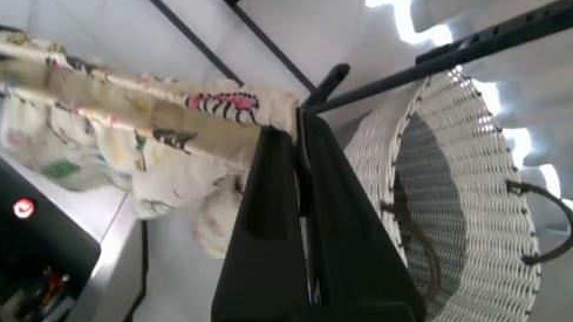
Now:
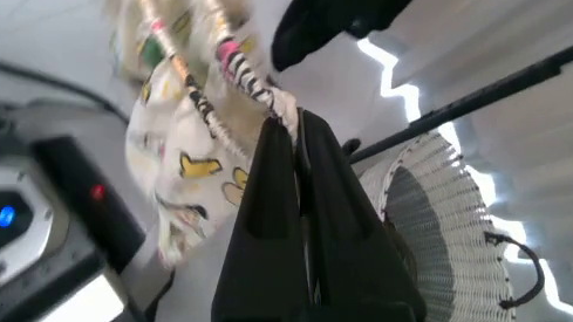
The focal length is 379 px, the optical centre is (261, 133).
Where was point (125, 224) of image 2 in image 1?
[72, 238]
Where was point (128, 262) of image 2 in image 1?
[86, 283]
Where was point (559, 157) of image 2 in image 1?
out of view
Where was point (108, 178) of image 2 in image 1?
[35, 186]
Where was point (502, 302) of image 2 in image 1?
[524, 257]
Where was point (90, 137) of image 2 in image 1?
[0, 135]
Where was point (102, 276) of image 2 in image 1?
out of view
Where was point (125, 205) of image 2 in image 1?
[66, 216]
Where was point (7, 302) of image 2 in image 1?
out of view
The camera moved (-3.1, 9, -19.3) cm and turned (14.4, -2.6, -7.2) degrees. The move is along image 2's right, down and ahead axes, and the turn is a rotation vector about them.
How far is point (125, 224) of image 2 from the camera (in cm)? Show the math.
Same point in image 1: (72, 238)
Lens distortion: small
Corrected for the turn = (72, 238) rotated by (-14.4, 2.6, 7.2) degrees = (57, 320)
Parallax in y = 320 - 224 = 96 px
Pixels from centre = 320 - 133 = 187 px
Depth = (focal length · move down - pixels from centre · move ahead) / parallax = (379 · 9 - 187 · (-19.3)) / 96 = (3411 - (-3609.1)) / 96 = 7020.1 / 96 = 73.1 cm
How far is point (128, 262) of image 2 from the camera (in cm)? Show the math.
Same point in image 1: (86, 283)
Lens distortion: small
Corrected for the turn = (86, 283) rotated by (-14.4, 2.6, 7.2) degrees = (59, 376)
Parallax in y = 376 - 262 = 114 px
Pixels from centre = 376 - 133 = 243 px
Depth = (focal length · move down - pixels from centre · move ahead) / parallax = (379 · 9 - 243 · (-19.3)) / 114 = (3411 - (-4689.9)) / 114 = 8100.9 / 114 = 71.1 cm
